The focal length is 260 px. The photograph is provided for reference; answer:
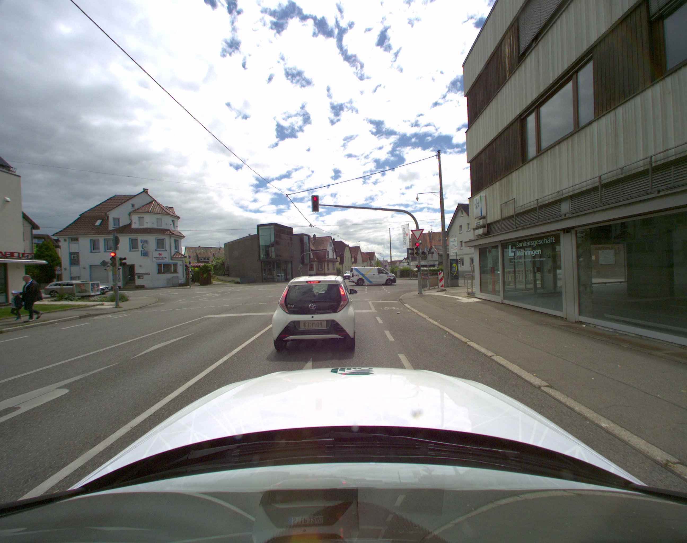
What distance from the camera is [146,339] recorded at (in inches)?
256

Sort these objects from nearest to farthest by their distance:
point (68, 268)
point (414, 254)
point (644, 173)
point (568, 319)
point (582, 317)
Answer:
point (644, 173), point (582, 317), point (568, 319), point (68, 268), point (414, 254)

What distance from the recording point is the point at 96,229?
1344 inches

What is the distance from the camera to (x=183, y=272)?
37201mm

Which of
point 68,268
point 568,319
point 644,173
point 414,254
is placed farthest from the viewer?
point 414,254

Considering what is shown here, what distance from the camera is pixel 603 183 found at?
5.41m

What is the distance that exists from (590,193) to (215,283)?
45.4 meters

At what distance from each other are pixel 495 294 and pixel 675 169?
21.2ft

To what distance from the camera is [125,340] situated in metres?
6.60

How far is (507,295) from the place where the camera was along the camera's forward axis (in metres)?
9.73

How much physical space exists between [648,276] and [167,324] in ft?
53.1

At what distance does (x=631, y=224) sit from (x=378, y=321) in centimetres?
965

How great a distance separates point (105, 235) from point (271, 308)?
120ft

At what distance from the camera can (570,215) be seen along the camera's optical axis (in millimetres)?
5975

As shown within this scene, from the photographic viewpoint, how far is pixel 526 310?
811 centimetres

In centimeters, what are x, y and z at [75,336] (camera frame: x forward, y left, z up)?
(751, 798, -192)

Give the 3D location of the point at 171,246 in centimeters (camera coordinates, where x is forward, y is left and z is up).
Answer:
(3649, 2511, 326)

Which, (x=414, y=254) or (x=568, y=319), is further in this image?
(x=414, y=254)

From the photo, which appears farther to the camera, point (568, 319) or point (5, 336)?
point (5, 336)

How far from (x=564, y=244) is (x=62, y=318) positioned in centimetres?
1796

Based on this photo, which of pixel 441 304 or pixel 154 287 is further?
pixel 154 287

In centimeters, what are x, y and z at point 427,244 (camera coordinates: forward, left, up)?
(7960, -2457, 792)

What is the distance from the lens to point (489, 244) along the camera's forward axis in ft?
33.8
